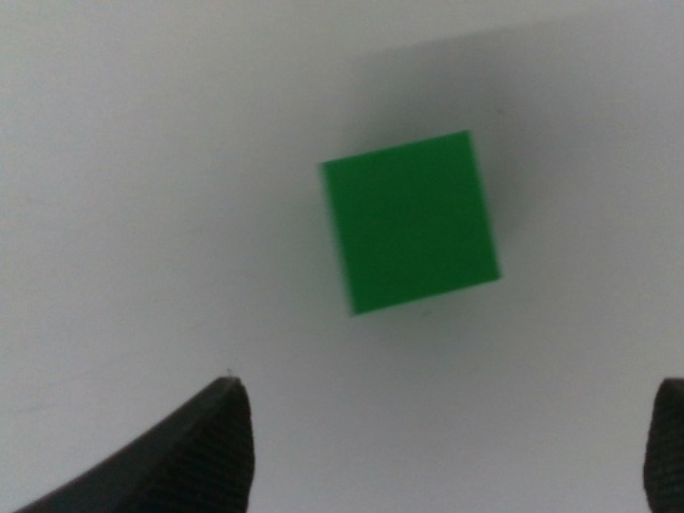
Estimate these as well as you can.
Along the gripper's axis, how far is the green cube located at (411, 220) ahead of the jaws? Roughly 0.095m
